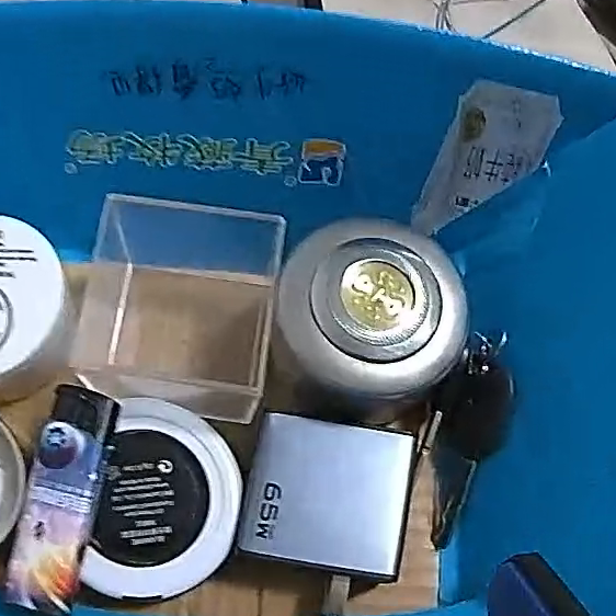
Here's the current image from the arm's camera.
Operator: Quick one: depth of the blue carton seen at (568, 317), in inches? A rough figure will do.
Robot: The depth is 9in.
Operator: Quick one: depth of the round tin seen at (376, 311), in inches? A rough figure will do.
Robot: The depth is 9in.
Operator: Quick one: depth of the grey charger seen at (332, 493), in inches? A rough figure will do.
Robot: The depth is 9in.
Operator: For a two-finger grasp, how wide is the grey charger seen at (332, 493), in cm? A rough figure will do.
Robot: Approximately 6cm.
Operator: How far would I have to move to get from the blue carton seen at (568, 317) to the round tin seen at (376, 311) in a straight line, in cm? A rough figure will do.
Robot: Best guess: 7cm.
